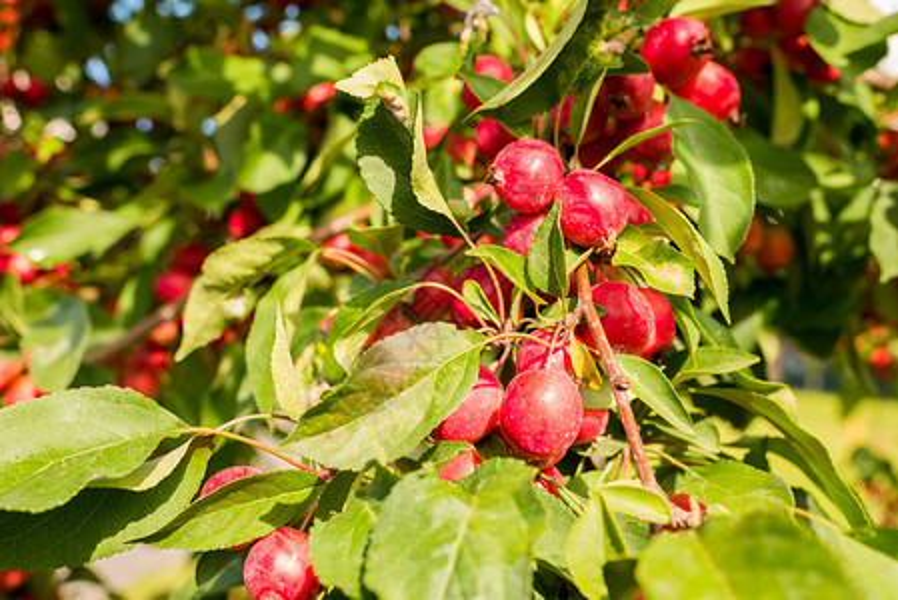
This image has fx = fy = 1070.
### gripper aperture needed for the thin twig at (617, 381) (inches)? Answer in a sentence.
In reality, the thin twig at (617, 381) is 0.2 inches wide.

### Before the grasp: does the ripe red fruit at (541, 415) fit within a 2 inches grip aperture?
yes

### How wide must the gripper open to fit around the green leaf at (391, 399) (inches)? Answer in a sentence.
The estimated width of the green leaf at (391, 399) is 1.1 inches.

